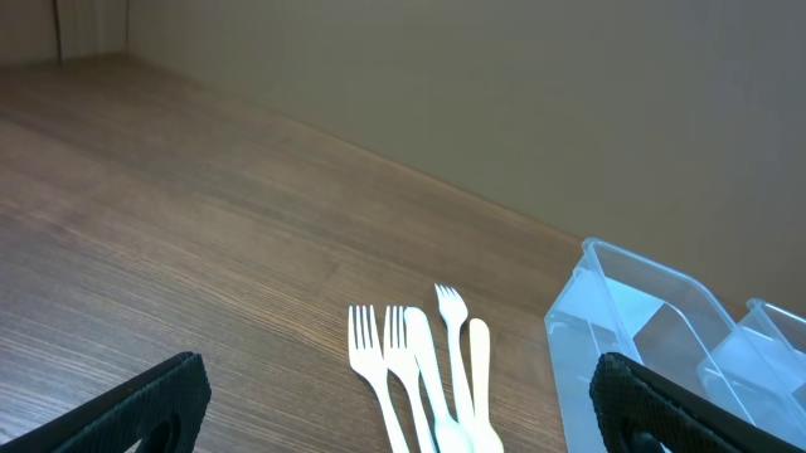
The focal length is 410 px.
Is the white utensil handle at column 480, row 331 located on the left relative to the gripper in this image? No
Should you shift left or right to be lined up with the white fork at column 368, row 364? left
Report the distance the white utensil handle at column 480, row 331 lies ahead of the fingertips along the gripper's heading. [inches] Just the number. 9
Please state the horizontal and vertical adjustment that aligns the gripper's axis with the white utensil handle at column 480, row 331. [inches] right: 3 and down: 7
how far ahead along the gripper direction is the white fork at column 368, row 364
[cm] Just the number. 16
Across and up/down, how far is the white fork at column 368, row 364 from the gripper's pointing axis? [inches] left: 1 and down: 6
